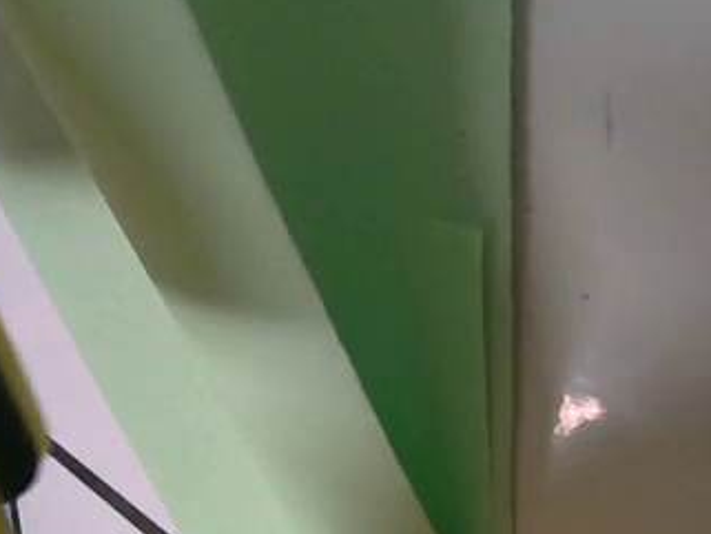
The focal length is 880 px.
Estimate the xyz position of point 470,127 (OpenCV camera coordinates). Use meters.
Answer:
(0.009, -0.011, 0.068)

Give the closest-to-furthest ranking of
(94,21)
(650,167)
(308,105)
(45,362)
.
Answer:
(650,167), (308,105), (94,21), (45,362)

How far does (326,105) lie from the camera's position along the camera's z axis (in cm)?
7.8

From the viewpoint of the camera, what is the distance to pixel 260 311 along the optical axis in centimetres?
9.3

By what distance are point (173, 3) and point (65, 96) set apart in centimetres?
2.8

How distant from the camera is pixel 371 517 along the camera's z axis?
8.7cm

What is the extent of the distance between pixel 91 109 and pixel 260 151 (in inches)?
1.25

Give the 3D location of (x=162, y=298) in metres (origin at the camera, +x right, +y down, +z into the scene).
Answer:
(-0.023, 0.004, 0.107)

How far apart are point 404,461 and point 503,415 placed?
0.01 meters

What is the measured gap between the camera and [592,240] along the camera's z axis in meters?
0.06

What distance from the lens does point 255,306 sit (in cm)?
9.3

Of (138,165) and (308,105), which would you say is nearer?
(308,105)

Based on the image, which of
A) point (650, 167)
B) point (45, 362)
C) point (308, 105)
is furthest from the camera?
point (45, 362)

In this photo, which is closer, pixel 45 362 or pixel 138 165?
pixel 138 165

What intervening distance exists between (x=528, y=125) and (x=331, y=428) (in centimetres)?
3.9

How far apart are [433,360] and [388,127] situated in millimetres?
20

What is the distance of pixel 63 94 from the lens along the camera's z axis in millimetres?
111

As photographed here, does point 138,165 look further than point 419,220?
Yes

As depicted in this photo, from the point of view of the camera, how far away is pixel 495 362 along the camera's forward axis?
73mm

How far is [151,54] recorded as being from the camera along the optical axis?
9.5cm

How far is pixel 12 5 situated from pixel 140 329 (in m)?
0.04

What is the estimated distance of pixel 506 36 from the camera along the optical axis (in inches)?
2.56

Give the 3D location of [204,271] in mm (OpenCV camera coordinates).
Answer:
(-17, 1, 98)
